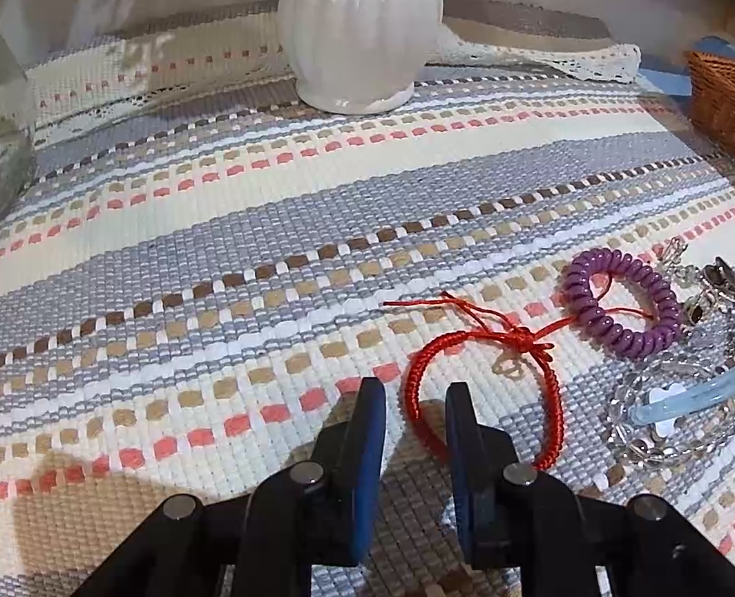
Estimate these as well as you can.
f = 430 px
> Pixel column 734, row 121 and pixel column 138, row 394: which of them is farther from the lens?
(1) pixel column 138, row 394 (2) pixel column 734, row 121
2
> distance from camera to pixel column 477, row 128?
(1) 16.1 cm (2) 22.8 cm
2
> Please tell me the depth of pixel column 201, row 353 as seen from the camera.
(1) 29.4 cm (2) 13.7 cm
2
